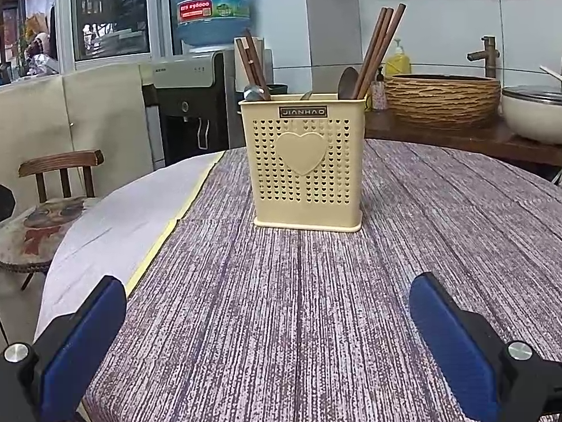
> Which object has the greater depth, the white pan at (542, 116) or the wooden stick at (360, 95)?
the white pan
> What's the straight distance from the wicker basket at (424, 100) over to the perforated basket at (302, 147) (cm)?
~65.3 cm
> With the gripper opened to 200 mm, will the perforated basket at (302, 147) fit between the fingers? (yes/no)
yes
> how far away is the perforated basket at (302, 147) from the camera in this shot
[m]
~0.388 m
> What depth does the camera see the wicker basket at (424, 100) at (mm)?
~882 mm
